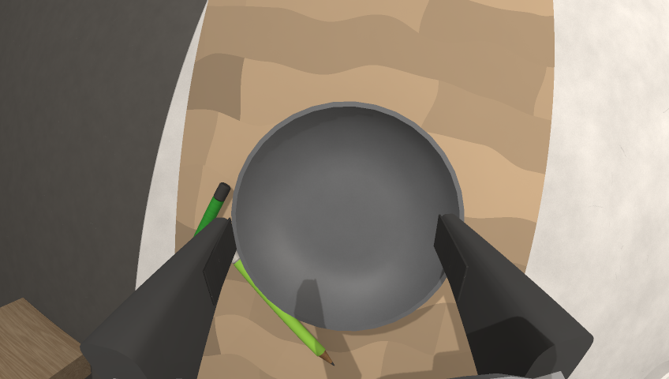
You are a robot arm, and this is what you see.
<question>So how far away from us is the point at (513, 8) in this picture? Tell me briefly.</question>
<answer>Depth: 20 centimeters.</answer>
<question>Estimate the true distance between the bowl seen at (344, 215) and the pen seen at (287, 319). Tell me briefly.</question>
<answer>approx 9 centimeters</answer>
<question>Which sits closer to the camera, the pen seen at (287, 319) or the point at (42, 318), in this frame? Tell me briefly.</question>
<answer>Looks like the pen seen at (287, 319).</answer>
